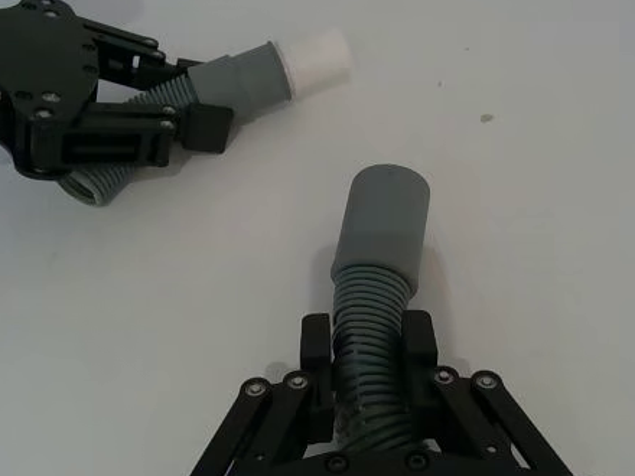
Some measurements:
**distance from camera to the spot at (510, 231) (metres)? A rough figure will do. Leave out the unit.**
0.19

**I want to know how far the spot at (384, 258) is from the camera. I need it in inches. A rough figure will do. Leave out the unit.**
7

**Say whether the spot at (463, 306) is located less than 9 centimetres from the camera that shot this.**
No

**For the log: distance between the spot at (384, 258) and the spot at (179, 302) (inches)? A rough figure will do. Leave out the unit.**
3

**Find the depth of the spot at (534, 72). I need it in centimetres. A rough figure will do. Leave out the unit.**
23

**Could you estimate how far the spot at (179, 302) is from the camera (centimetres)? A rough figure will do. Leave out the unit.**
20

